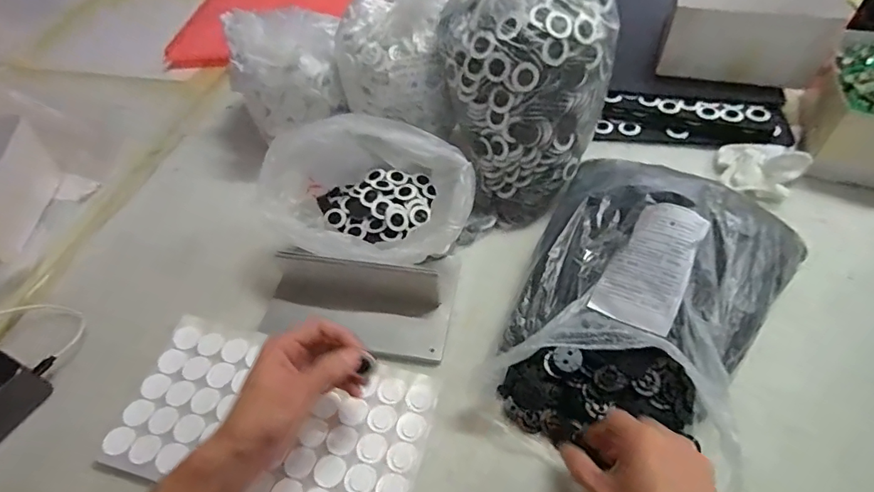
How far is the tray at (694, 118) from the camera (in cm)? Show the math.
Edges: (597, 122), (791, 126)
Actual size ≈ 27.5 cm
Apparent size = sqrt((791 - 597)^2 + (126 - 122)^2) = 194 px
Focal length ≈ 480 px
Distance = focal length * actual size / apparent size = 480 * 27.5 / 194 = 68.0 cm
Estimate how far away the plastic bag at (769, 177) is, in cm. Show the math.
Edges: (715, 154), (806, 171)
Actual size ≈ 11.8 cm
Apparent size = sqrt((806 - 715)^2 + (171 - 154)^2) = 93 px
Distance = focal length * actual size / apparent size = 480 * 11.8 / 93 = 60.9 cm
